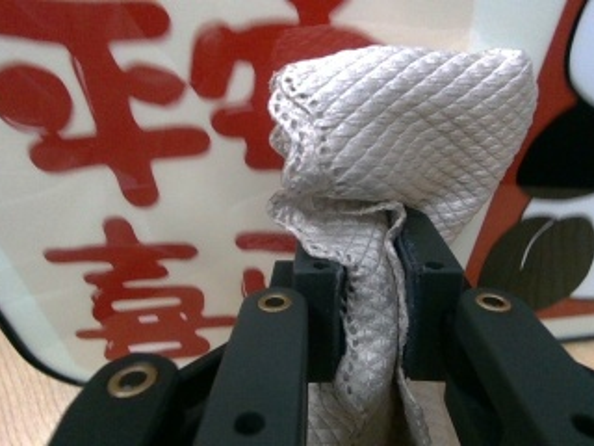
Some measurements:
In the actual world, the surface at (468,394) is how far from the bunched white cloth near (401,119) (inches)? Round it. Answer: Approx. 2 inches
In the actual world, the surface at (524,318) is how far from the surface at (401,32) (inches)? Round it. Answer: Approx. 2 inches
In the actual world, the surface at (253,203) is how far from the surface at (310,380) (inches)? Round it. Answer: Approx. 2 inches
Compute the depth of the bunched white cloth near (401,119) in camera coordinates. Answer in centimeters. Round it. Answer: Approx. 8 centimeters
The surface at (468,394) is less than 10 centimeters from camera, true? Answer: Yes
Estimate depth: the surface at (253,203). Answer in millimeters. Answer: Approx. 102 millimeters
